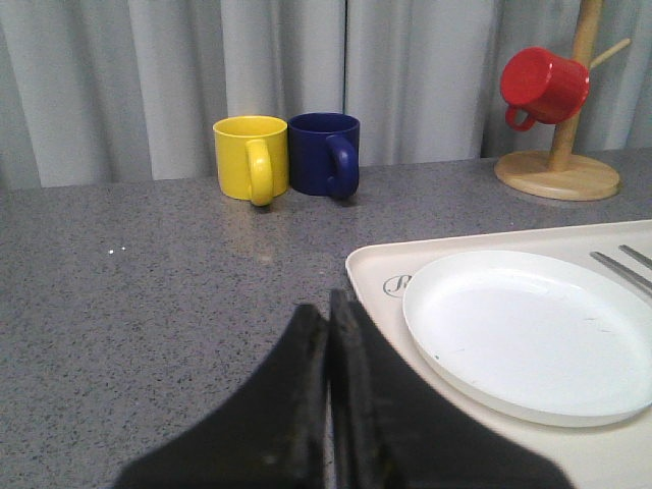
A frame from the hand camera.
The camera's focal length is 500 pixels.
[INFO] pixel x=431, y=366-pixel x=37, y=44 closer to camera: pixel x=431, y=366
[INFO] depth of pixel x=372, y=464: 6.8 cm
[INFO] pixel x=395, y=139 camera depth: 70.2 cm
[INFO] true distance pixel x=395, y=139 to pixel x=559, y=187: 22.2 cm
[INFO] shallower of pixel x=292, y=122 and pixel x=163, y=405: pixel x=163, y=405
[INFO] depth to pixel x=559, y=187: 59.9 cm
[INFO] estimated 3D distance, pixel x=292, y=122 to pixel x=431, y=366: 38.6 cm
